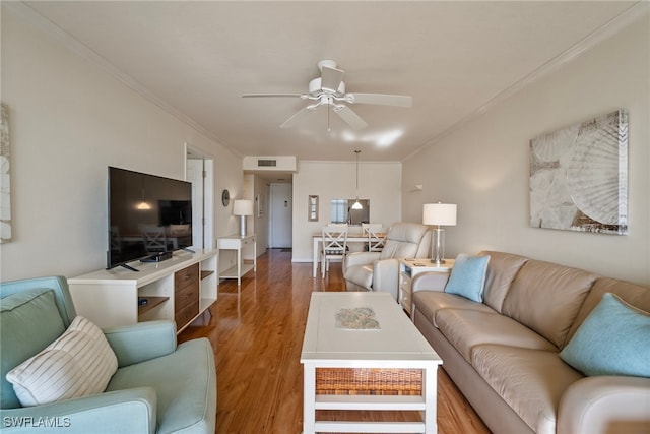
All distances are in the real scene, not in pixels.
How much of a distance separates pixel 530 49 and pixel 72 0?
2.89 meters

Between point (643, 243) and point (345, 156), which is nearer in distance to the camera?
point (643, 243)

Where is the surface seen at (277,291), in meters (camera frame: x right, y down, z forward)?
(-0.73, 1.14, 4.30)

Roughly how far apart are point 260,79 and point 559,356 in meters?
2.82

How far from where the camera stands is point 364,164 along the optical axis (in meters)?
6.58

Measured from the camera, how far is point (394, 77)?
240 cm

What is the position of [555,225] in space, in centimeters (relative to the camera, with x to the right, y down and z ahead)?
(175, 6, 213)

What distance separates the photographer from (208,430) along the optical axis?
1.07m

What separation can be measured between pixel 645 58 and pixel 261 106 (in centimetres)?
294

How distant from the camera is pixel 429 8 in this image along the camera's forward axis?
158 cm

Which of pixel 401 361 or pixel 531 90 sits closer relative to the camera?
pixel 401 361

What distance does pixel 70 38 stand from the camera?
6.17 feet

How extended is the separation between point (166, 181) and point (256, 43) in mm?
1589

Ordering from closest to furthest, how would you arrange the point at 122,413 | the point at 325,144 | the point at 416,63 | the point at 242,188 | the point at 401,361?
the point at 122,413, the point at 401,361, the point at 416,63, the point at 325,144, the point at 242,188

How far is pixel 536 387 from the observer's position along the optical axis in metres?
1.23

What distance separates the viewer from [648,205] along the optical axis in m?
1.54

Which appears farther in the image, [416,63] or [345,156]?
[345,156]

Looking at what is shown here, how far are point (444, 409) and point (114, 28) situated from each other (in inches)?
126

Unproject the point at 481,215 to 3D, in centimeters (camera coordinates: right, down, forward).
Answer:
(179, -1, 319)

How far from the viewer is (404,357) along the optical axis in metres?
1.45

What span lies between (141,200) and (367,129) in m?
2.90

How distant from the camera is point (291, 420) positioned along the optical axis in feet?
5.39

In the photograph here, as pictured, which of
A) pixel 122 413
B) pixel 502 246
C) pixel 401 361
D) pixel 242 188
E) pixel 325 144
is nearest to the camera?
pixel 122 413
